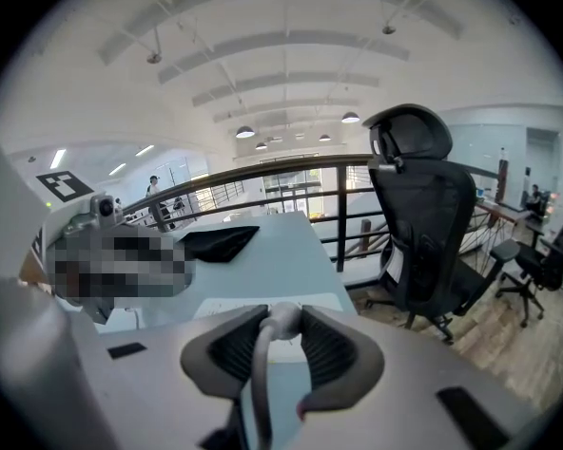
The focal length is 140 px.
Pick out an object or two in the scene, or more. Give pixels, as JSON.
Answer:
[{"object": "grey plug", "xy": [279, 322]}]

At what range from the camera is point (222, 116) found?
4.34 metres

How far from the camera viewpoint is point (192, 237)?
553 mm

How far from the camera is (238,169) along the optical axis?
855 millimetres

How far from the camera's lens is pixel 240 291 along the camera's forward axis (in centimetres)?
26.5

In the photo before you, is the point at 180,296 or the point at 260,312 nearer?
the point at 260,312

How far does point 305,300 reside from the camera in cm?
19.2

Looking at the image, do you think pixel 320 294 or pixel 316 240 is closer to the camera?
pixel 320 294

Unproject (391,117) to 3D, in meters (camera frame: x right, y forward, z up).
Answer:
(0.300, 0.287, 0.308)

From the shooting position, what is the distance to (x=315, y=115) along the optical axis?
4.58 metres

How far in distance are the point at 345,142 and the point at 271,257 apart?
666.4 cm

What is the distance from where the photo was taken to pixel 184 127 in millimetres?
3417

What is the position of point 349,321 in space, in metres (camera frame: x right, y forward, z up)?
(0.035, 0.060, -0.049)

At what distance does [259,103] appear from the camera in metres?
4.04

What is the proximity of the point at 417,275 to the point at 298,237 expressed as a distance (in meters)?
0.55

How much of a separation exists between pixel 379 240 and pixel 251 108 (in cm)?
551.8

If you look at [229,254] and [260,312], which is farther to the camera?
[229,254]

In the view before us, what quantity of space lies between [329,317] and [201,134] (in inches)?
227.14
